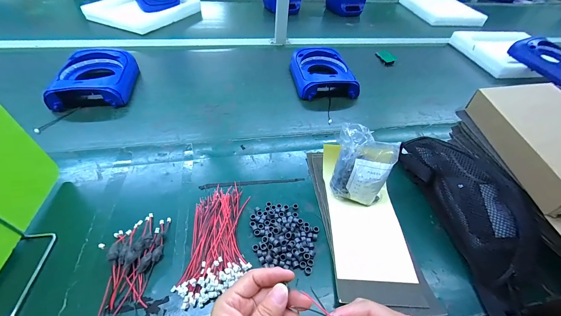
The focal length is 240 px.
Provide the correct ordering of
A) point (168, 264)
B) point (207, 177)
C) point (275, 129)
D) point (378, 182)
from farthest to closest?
point (275, 129) → point (207, 177) → point (378, 182) → point (168, 264)

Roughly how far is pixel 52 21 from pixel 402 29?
1648 millimetres

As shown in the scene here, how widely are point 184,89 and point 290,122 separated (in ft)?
1.126

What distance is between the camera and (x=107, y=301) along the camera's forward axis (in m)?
0.317

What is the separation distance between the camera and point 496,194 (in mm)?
370

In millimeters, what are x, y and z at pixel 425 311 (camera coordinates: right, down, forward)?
(195, 206, 325)

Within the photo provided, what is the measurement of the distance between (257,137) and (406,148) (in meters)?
0.321

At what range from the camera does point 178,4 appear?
96.6cm

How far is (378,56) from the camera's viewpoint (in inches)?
33.76

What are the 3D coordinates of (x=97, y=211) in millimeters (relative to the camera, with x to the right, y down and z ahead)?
(-306, 90, 406)

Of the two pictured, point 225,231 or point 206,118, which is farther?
point 206,118

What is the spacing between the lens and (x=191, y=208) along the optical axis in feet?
1.388

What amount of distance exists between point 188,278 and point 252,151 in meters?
0.269

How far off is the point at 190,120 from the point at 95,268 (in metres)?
0.353

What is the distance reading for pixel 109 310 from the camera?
0.313 metres

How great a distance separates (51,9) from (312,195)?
52.45 inches

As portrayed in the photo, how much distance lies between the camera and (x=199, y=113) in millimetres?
612

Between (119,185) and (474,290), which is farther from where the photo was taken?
(119,185)

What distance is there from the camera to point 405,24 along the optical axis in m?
1.266

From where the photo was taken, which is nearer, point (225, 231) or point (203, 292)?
point (203, 292)

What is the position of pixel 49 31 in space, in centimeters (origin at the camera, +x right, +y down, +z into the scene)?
(-98.8, -54.2, 103.5)

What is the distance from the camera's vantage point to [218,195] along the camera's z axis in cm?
43.1

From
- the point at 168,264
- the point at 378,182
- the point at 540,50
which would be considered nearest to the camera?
the point at 168,264
